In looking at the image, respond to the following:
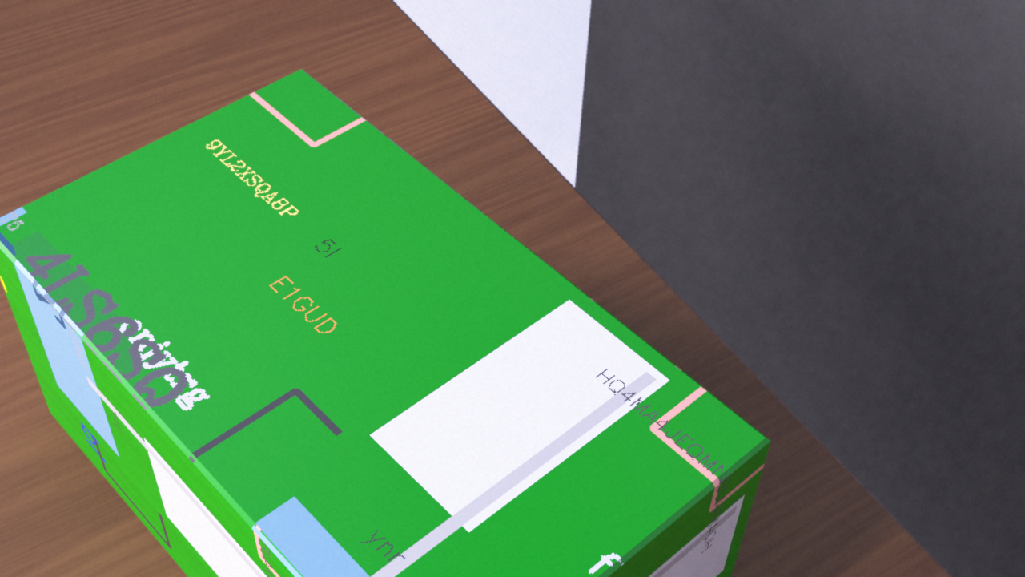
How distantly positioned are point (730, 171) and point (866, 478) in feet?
0.759

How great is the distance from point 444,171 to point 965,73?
412 mm

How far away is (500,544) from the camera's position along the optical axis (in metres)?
0.216

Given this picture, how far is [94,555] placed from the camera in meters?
0.283

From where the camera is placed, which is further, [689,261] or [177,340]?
[689,261]

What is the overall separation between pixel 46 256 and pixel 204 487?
2.45 inches

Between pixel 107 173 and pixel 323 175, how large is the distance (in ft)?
0.147

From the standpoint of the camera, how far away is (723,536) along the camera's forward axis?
0.246m

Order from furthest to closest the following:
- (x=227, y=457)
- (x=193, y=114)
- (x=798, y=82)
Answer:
(x=798, y=82)
(x=193, y=114)
(x=227, y=457)

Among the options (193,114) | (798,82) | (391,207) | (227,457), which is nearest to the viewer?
(227,457)

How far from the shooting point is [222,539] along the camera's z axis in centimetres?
23.8

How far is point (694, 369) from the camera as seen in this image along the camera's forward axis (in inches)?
12.74

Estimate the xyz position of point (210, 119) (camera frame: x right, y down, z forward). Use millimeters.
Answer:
(-66, -37, 286)

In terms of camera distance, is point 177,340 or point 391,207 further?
point 391,207

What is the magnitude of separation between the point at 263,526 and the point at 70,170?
0.605ft

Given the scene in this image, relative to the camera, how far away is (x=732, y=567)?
0.864 feet

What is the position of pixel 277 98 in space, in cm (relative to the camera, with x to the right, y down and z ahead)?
(-5.2, -4.2, 29.2)

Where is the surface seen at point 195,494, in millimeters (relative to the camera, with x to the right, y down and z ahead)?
(-57, 37, 236)

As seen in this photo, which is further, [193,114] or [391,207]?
[193,114]

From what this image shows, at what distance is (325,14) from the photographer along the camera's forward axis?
41.8 cm

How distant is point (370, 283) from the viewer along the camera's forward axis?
0.835 ft

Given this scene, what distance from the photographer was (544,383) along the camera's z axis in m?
0.239

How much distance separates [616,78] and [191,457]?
0.792m
